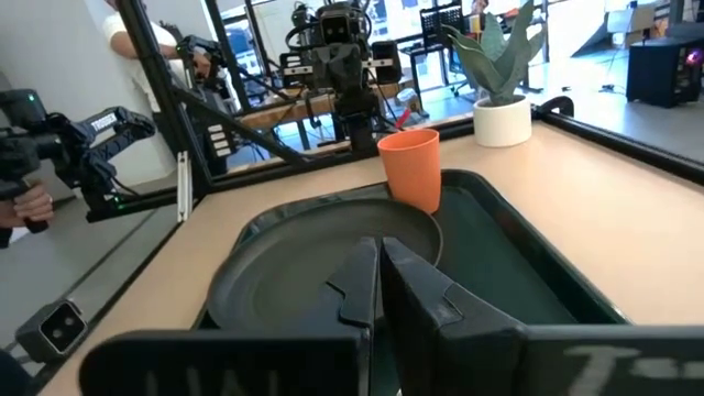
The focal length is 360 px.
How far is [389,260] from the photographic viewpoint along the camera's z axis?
0.293ft

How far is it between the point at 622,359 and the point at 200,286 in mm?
559

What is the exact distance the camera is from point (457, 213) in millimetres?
516

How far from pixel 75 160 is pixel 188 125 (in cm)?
28.5

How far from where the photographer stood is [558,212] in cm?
47.1

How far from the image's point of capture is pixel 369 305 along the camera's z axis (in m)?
0.07

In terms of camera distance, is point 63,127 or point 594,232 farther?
point 63,127

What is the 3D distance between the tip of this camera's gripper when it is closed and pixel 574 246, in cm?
38.1

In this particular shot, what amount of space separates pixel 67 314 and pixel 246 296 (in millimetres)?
215

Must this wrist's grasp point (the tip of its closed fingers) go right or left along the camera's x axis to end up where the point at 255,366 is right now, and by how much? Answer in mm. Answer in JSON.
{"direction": "left", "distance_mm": 20}

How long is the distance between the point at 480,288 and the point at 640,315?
0.13 m

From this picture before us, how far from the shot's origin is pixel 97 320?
505 mm

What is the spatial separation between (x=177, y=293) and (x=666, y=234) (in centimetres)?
62.6

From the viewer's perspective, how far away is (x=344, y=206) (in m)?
0.54

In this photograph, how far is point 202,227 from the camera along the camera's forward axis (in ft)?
2.39

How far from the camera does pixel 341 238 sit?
0.50 metres

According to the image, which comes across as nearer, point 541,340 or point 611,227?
point 541,340

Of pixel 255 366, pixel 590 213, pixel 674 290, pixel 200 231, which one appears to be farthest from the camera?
pixel 200 231

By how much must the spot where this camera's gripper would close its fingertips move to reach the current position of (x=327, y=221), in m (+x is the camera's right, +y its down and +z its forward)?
(-0.047, 0.016, 0.423)

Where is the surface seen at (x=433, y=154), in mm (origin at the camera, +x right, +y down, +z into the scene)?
(115, -61, 493)

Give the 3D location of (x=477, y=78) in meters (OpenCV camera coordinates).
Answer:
(0.268, -0.253, 0.746)

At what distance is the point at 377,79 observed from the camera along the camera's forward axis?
1.934ft

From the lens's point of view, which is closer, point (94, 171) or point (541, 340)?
point (541, 340)

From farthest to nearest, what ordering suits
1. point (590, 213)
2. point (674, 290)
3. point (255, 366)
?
1. point (590, 213)
2. point (674, 290)
3. point (255, 366)

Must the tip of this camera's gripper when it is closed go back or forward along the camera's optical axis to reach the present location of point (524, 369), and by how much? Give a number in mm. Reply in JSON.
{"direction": "back", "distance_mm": 72}

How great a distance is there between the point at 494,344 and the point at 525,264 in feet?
1.27

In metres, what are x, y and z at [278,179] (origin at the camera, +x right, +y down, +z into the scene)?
(-0.180, -0.046, 0.882)
